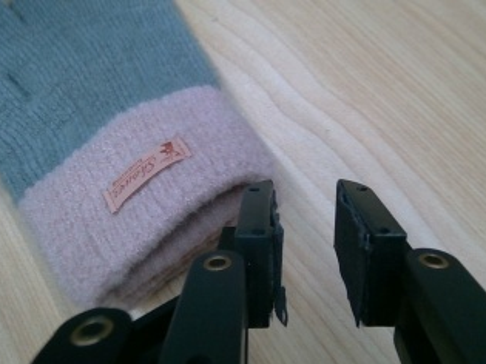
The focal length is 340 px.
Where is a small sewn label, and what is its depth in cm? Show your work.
Location: (172, 151)
Edges: (107, 201), (184, 142)
Size in the image = √((184 − 107)² + (201 − 142)²) = 97 px
Real size ≈ 3.1 cm
Depth = focal length × real size ÷ size in the image = 340 × 3.1 ÷ 97 = 10.9 cm
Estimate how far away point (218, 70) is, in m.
0.175
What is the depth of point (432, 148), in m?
0.168
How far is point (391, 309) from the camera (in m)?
0.076
